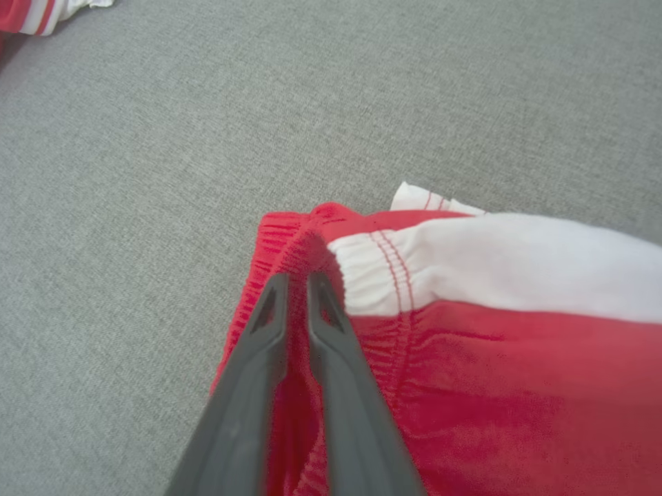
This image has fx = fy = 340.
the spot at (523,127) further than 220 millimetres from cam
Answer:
No
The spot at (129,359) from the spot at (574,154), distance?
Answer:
20.0 centimetres
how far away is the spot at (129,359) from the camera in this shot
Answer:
13.9 centimetres
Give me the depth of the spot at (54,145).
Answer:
18.5 centimetres
